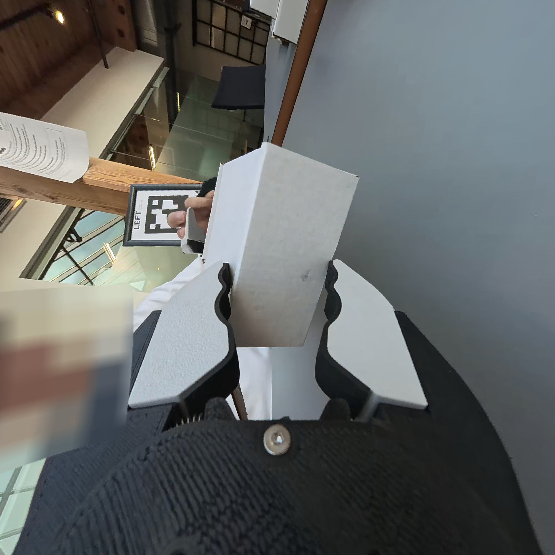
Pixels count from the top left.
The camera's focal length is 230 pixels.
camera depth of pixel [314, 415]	25.7 cm
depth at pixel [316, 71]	42.8 cm
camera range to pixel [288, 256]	12.0 cm
